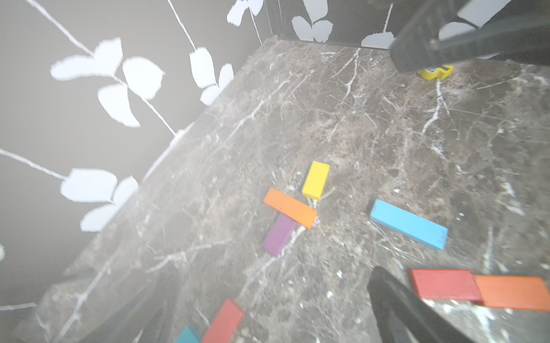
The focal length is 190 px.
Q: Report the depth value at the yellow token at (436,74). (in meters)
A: 0.376 metres.
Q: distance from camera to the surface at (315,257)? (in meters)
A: 0.285 metres.
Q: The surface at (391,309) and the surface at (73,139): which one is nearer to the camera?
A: The surface at (391,309).
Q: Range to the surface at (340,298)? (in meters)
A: 0.255 metres.
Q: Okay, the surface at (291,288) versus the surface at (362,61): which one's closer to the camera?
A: The surface at (291,288).
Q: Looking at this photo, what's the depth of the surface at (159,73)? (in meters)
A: 0.431 metres.
